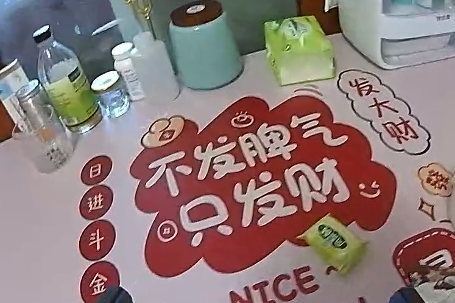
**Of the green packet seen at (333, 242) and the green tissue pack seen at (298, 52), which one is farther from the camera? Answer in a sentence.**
It's the green tissue pack.

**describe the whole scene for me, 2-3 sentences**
A table is covered with a pink mat printed with big white Chinese characters on a red cloud shape. Bottles, jars, a glass and a teal canister stand along the back, with a green pack and a white container further right. A small green packet lies on the mat near the front, and dark gripper tips show at the bottom edge.

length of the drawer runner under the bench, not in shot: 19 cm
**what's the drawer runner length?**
19 cm

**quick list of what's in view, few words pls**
bottles, jars, glass cup, teal canister, green packs, white container, printed mat

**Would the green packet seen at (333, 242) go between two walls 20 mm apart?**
Nope

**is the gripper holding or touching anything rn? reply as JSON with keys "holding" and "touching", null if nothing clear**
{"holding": null, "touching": null}

